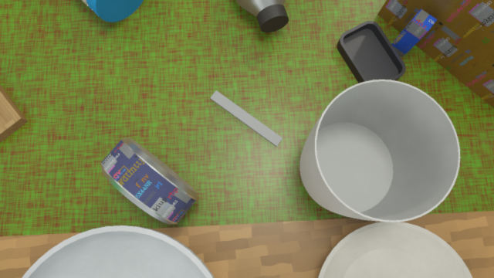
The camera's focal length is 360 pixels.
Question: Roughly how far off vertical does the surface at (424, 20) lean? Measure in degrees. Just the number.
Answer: 90

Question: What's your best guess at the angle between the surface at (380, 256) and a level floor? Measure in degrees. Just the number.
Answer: 0

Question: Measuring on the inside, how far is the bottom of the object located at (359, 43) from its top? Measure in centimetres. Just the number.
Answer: 1.1

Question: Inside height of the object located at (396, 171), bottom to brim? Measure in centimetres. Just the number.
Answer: 10.9

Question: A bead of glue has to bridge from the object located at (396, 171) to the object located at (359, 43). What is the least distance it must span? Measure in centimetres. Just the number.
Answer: 3.6

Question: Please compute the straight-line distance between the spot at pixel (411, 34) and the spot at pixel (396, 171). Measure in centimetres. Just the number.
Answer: 13.4

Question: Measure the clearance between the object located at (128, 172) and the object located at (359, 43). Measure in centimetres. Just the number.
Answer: 20.1

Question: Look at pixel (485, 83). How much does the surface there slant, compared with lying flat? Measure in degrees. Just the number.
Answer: 90

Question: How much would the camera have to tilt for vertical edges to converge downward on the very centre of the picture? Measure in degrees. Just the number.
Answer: 11

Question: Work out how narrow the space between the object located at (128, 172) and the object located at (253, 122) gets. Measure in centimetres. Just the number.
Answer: 8.2

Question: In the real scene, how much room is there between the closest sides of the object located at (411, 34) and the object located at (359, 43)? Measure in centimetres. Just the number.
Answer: 0.3

